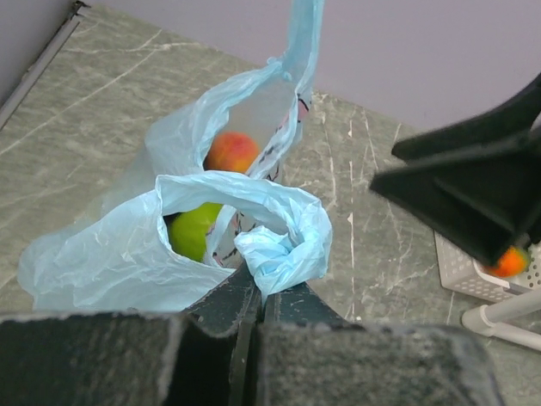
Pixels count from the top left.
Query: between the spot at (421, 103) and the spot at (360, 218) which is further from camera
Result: The spot at (421, 103).
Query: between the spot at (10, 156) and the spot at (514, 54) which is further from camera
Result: The spot at (514, 54).
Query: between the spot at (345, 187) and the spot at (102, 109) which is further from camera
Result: The spot at (345, 187).
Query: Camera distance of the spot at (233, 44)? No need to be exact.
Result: 69 cm.
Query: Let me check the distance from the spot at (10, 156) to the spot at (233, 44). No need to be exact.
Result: 41 cm.
